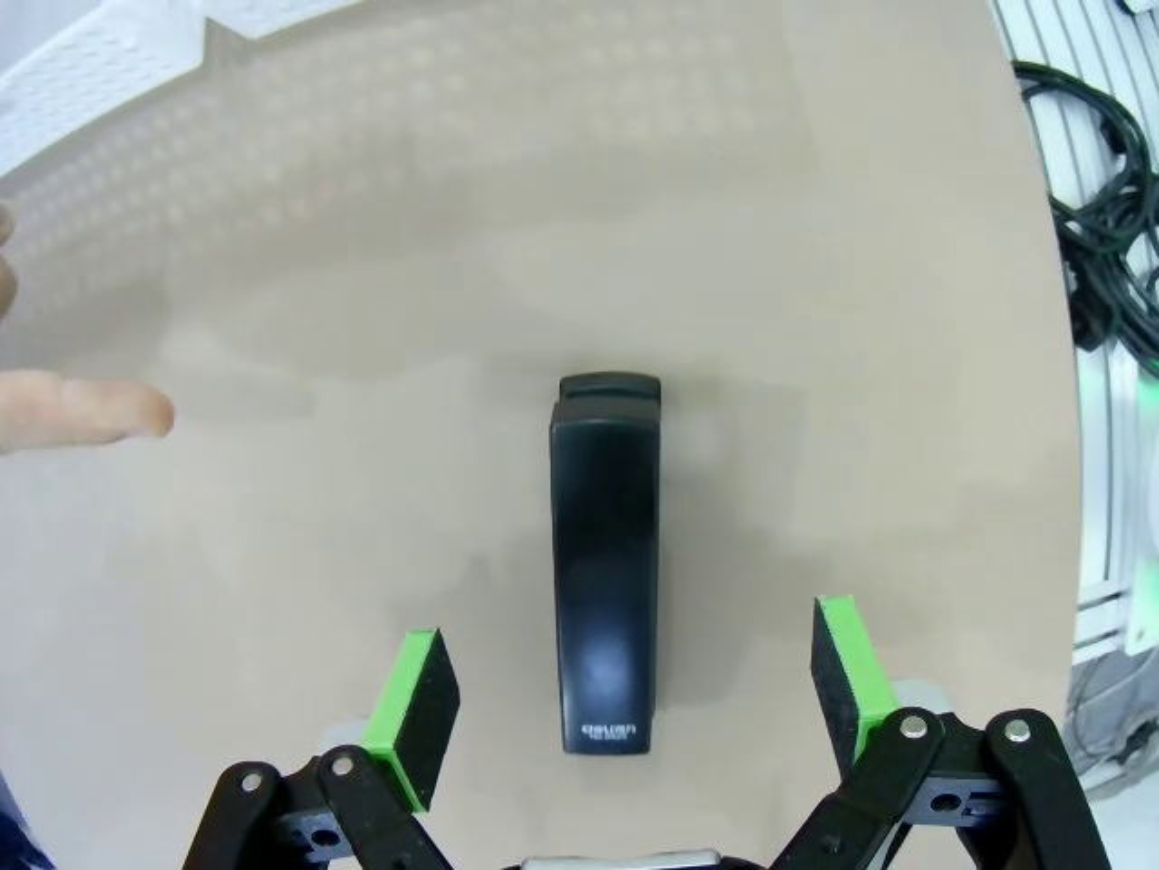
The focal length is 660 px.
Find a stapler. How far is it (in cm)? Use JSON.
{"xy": [607, 564], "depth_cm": 17.1}
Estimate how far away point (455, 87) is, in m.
0.205
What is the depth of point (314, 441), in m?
0.221
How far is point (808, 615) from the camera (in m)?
0.218
